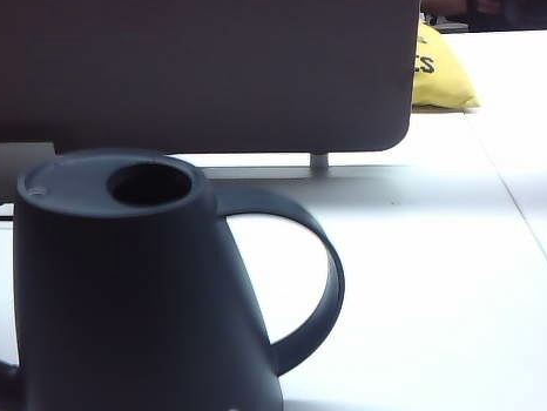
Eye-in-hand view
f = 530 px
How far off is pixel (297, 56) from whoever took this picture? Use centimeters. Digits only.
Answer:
58.4
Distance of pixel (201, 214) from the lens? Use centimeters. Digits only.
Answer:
24.0
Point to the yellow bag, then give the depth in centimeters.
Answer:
(441, 68), 80.7 cm
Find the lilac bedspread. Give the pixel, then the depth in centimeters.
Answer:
No lilac bedspread visible
